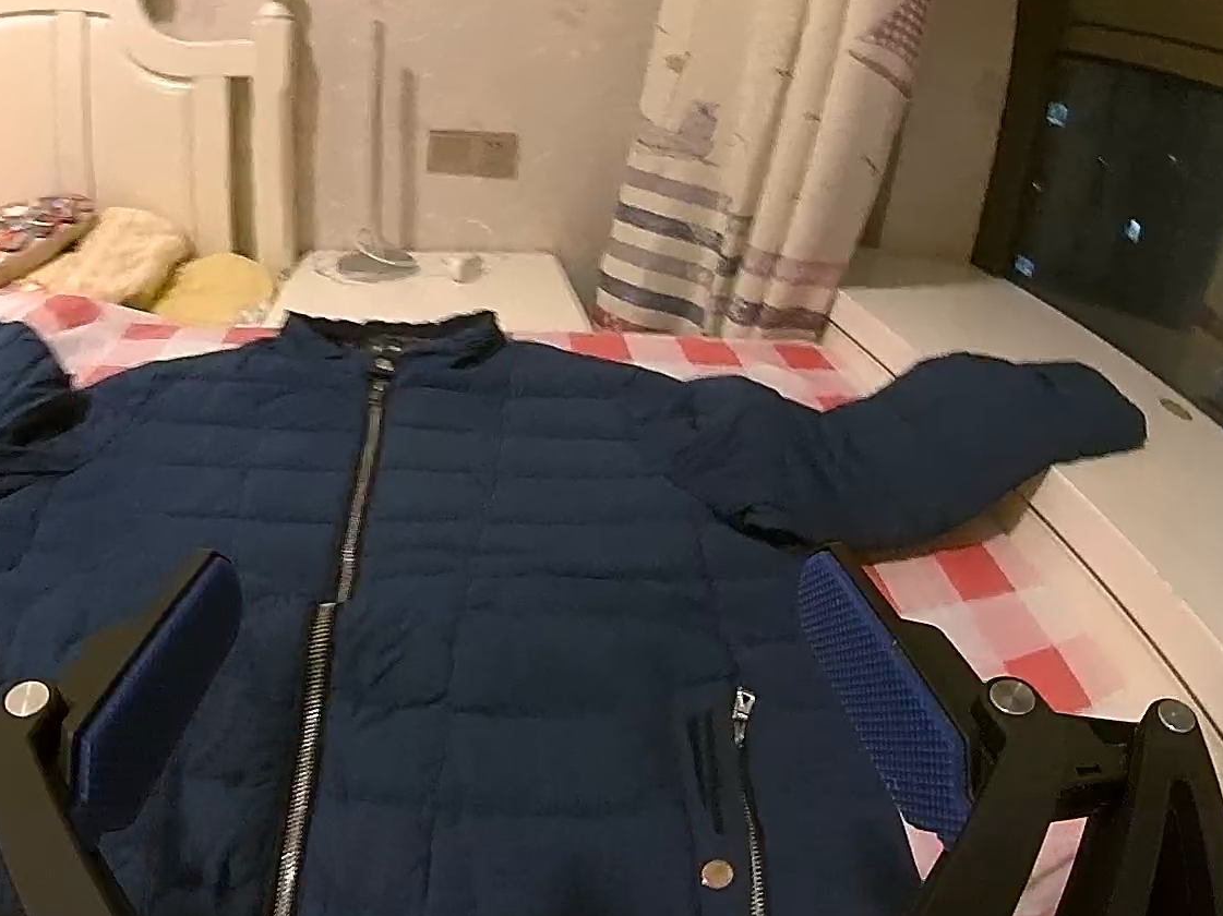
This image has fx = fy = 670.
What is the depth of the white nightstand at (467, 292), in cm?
119.1
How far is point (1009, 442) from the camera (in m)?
0.408
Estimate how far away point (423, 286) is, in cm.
117.4
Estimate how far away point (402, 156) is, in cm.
125.9
